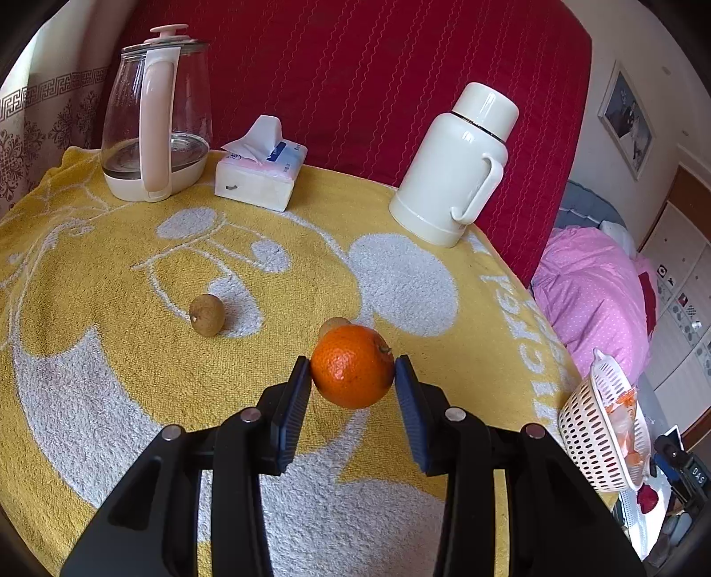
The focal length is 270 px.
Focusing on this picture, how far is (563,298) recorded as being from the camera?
0.96 m

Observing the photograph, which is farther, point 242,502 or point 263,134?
point 263,134

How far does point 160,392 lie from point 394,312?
7.84 inches

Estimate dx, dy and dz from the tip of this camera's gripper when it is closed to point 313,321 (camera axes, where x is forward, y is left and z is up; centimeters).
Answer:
(7.9, 3.0, 1.3)

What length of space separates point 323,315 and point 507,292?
0.968 ft

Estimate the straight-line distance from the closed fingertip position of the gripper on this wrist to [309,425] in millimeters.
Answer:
56

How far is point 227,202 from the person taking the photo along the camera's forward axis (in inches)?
10.85

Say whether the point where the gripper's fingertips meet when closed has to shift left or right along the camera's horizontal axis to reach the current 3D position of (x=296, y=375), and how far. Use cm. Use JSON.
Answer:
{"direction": "left", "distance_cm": 2.2}

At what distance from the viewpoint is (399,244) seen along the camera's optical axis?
0.33 metres

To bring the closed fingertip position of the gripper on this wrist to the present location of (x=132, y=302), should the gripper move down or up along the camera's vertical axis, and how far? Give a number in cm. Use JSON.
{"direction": "up", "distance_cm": 2.7}

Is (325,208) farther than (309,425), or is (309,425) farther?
(325,208)

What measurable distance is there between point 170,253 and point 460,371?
272 mm

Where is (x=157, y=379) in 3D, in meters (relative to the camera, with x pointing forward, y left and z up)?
(0.130, 0.120, -0.053)

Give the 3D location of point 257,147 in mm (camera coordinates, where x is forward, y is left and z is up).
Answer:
(288, 117, 180)

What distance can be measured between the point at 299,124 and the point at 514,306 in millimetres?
636

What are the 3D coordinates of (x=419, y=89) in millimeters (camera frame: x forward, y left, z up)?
(603, -191, 579)

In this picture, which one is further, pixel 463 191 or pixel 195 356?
pixel 463 191

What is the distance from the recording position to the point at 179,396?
131mm

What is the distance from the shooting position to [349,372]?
108 millimetres

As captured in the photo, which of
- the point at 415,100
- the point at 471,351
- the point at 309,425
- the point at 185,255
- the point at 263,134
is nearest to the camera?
the point at 309,425

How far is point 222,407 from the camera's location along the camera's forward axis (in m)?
0.14

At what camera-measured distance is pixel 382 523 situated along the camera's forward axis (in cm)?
11.7

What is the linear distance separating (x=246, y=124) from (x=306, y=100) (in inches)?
6.52

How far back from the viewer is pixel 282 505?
110 millimetres

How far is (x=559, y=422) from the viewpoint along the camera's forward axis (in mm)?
208

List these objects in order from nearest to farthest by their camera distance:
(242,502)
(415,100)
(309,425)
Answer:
(242,502) < (309,425) < (415,100)

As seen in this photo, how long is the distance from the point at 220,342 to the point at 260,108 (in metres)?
0.65
